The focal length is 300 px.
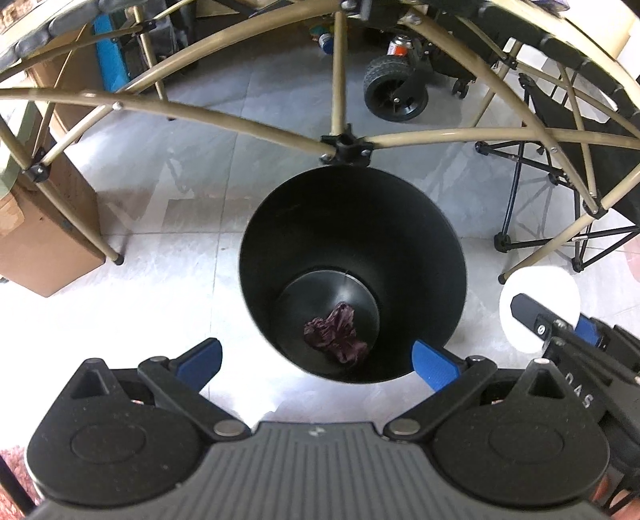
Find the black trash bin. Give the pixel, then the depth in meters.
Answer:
(351, 223), 0.404 meters

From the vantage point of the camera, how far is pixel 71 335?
45.8cm

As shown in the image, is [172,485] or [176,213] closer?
[172,485]

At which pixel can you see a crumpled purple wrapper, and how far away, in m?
(337, 333), 0.475 m

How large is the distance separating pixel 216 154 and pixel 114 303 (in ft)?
1.338

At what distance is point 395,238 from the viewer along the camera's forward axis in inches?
15.18

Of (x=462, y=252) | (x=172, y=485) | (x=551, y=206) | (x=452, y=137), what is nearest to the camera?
(x=172, y=485)

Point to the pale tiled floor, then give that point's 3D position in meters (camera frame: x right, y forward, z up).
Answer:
[168,288], at (-0.287, 0.521, -0.041)

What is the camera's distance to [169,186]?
1.978 ft

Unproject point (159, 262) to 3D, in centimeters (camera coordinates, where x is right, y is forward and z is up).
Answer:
(-31.6, 53.7, 0.9)

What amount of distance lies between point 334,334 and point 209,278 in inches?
9.98

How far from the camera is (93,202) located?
54.4 centimetres

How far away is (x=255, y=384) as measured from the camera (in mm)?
475

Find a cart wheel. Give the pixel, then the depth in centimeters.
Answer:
[391, 87], 64.3 centimeters

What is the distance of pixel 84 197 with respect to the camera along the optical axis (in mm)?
502

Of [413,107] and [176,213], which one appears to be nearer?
[176,213]

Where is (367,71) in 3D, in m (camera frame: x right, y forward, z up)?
(0.127, 0.644, 0.503)

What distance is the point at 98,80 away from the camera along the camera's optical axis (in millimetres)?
630

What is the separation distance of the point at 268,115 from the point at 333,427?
2.587ft

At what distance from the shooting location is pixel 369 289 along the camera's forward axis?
543 millimetres

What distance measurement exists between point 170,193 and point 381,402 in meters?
0.607
